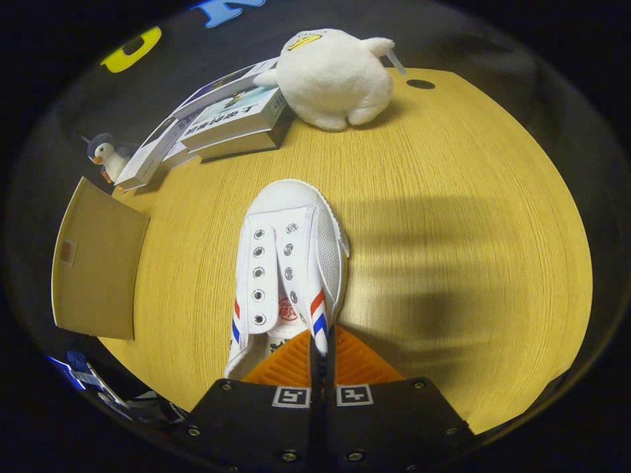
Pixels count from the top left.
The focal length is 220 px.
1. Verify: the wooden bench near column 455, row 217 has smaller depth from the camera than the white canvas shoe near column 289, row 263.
no
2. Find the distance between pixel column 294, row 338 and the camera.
about 11.9 cm
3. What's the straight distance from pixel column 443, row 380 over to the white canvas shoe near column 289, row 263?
about 16.8 cm
